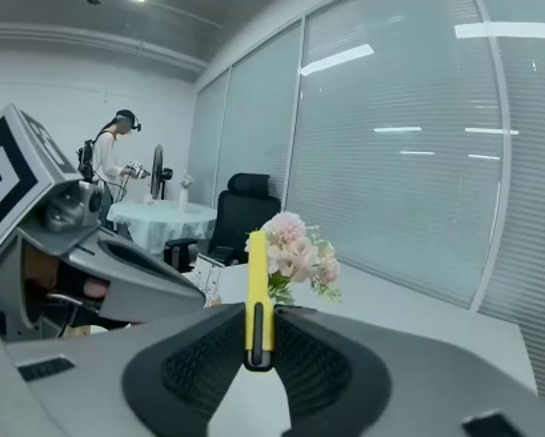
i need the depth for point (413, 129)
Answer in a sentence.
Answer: I'd say 72 centimeters.
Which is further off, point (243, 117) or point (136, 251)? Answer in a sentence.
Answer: That would be point (243, 117).
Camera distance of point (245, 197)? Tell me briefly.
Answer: 143 centimeters from the camera.
